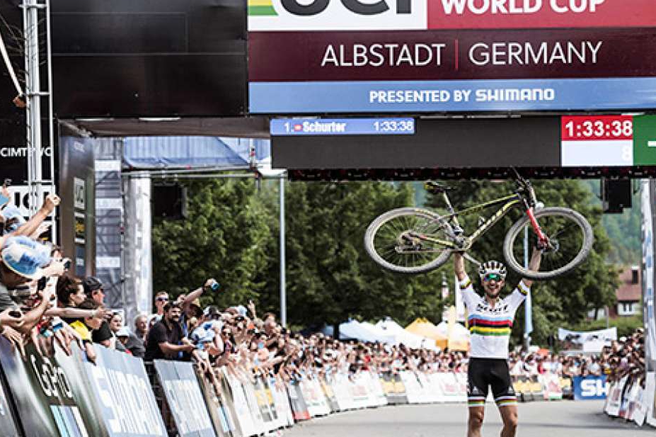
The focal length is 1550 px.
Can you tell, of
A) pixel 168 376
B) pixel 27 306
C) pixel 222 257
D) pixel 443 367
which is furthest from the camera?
pixel 222 257

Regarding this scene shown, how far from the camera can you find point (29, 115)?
1853 cm

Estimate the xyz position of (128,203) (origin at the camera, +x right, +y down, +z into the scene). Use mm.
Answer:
(-4411, -328, 34273)

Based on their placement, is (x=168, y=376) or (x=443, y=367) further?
(x=443, y=367)

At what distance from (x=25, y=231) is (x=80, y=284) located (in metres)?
3.06

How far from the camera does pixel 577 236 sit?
18935 mm

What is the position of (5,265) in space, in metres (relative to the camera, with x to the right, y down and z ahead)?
(-2.28, 0.34, 10.97)

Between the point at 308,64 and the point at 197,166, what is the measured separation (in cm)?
1744

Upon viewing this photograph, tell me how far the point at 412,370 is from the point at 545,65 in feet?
128

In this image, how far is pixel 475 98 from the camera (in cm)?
1887

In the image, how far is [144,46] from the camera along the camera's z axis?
19.3m

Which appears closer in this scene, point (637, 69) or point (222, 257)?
point (637, 69)

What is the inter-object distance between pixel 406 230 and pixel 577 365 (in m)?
55.2

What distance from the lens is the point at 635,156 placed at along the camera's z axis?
18795mm

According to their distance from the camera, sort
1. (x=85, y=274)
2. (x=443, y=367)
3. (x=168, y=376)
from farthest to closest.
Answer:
1. (x=443, y=367)
2. (x=85, y=274)
3. (x=168, y=376)

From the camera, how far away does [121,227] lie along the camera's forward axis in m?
29.3

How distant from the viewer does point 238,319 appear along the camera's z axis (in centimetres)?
2535

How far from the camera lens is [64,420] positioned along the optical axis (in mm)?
12784

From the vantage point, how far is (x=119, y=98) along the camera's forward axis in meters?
19.3

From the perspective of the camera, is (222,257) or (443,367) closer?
(443,367)

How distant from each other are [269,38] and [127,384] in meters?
5.60

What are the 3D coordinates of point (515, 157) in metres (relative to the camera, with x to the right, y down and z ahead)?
(2.28, -0.74, 18.80)

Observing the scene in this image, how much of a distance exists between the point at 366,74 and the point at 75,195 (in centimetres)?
415
